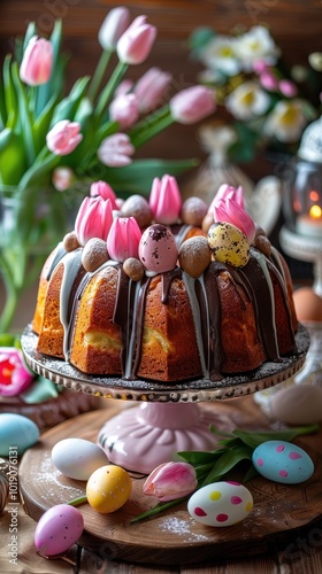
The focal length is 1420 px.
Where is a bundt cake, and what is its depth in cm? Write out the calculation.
Pixel: (166, 288)
Edges: (39, 286), (290, 291)
Apparent size = sqrt((290 - 39)**2 + (291 - 286)**2) = 251 px
True size ~ 22.4 cm
Distance from the camera = focal length * true size / apparent size = 1420 * 22.4 / 251 = 126.7 cm
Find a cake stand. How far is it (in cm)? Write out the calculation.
Pixel: (161, 405)
Edges: (32, 369), (297, 371)
Apparent size = sqrt((297 - 32)**2 + (371 - 369)**2) = 265 px
True size ~ 25.0 cm
Distance from the camera = focal length * true size / apparent size = 1420 * 25.0 / 265 = 134.0 cm
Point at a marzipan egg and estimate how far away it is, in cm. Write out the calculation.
Pixel: (221, 504)
Edges: (188, 509), (252, 499)
Apparent size = sqrt((252 - 188)**2 + (509 - 499)**2) = 65 px
True size ~ 5.6 cm
Distance from the camera = focal length * true size / apparent size = 1420 * 5.6 / 65 = 122.3 cm
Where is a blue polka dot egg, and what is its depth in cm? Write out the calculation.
Pixel: (282, 462)
Edges: (253, 454), (313, 471)
Apparent size = sqrt((313 - 253)**2 + (471 - 454)**2) = 62 px
True size ~ 5.7 cm
Distance from the camera = focal length * true size / apparent size = 1420 * 5.7 / 62 = 130.5 cm
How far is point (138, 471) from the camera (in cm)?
133.0
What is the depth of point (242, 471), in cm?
132.3
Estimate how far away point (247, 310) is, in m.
1.267
